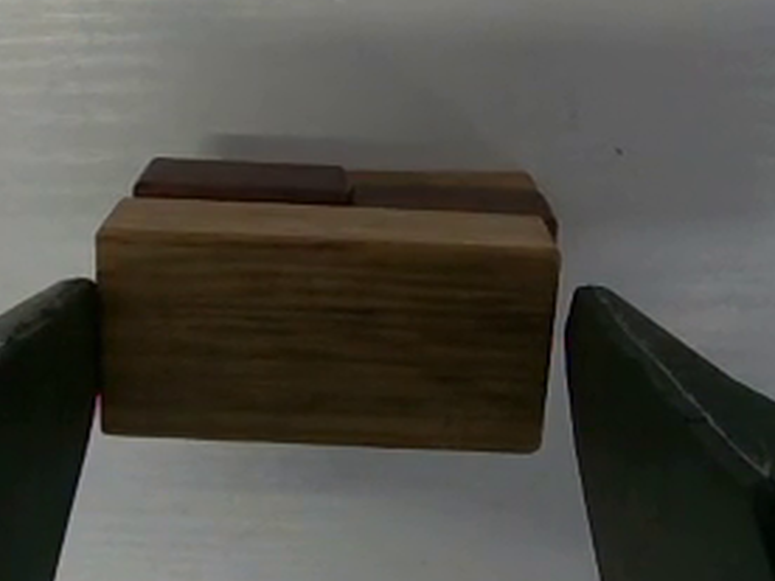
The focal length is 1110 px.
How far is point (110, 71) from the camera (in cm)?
17.9
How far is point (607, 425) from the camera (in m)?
0.123
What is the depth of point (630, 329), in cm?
12.3
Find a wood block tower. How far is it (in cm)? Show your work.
Position in the image: (327, 321)
Endpoints: (99, 296), (554, 314)
Apparent size = sqrt((554 - 99)^2 + (314 - 296)^2) = 455 px
True size ≈ 5.8 cm
Depth = focal length * true size / apparent size = 1110 * 5.8 / 455 = 14.1 cm
